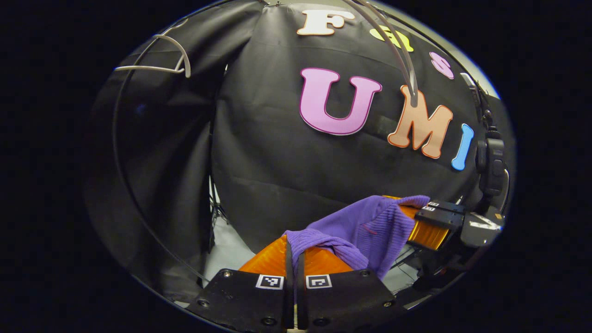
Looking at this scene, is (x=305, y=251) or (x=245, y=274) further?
(x=305, y=251)

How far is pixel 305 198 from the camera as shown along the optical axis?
570 millimetres

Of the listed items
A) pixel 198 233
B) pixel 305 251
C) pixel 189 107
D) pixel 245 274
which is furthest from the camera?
pixel 198 233

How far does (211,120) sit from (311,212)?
63.8 cm

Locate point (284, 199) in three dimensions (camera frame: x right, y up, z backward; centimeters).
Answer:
(-4.6, -13.3, -58.0)

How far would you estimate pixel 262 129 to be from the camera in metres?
0.534

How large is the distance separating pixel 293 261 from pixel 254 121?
54.9 cm

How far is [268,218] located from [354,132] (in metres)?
0.533

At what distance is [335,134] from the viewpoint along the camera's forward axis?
49.5 cm

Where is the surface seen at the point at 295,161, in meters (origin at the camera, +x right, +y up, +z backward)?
(-0.001, 0.036, -0.542)

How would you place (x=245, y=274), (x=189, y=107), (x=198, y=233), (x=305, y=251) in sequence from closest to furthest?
1. (x=245, y=274)
2. (x=305, y=251)
3. (x=189, y=107)
4. (x=198, y=233)

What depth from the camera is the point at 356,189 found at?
536 mm

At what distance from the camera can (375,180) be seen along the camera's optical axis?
1.687 ft

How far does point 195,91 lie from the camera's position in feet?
1.233

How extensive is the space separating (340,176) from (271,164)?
0.266 metres

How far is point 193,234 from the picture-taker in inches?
21.40

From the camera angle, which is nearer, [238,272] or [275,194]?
[238,272]

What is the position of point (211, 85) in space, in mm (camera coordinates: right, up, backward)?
(-346, 390, -439)

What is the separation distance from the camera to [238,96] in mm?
513

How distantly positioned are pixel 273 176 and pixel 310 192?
0.518 ft

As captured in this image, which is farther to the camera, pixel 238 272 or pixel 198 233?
pixel 198 233

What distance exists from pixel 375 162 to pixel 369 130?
0.135 m

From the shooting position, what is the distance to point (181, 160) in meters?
0.456
